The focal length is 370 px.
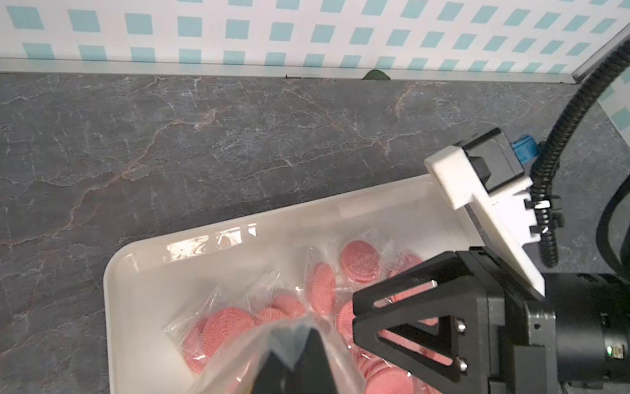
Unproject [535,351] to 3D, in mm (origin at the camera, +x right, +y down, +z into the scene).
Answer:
(111, 71, 210)

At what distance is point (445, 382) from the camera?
235 mm

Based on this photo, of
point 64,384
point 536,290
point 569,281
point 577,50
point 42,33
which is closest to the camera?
point 536,290

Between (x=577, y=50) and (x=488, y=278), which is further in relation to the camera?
(x=577, y=50)

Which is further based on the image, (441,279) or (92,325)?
(92,325)

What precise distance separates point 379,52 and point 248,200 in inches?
12.12

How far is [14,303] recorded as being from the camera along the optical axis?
0.316 m

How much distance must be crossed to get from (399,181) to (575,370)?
10.24 inches

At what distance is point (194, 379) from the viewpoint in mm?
332

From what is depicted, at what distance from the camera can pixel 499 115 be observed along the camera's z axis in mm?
589

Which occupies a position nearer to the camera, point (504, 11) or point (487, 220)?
point (487, 220)

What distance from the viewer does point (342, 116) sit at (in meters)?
0.498

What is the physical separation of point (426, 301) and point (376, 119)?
1.072 ft

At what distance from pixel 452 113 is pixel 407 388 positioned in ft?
1.200

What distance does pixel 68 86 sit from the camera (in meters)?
0.402

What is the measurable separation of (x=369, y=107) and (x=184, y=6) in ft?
0.892

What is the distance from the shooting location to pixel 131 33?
0.428 meters

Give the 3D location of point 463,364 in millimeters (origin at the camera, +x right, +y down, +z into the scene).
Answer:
(82, 85, 230)

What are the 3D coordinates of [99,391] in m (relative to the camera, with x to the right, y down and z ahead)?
(-0.174, 0.144, 0.314)

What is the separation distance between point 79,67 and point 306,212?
1.078 ft

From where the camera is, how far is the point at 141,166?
15.44 inches

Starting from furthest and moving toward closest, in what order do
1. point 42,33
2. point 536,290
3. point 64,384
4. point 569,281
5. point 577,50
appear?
point 577,50
point 42,33
point 64,384
point 569,281
point 536,290

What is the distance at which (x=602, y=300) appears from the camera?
0.232 m
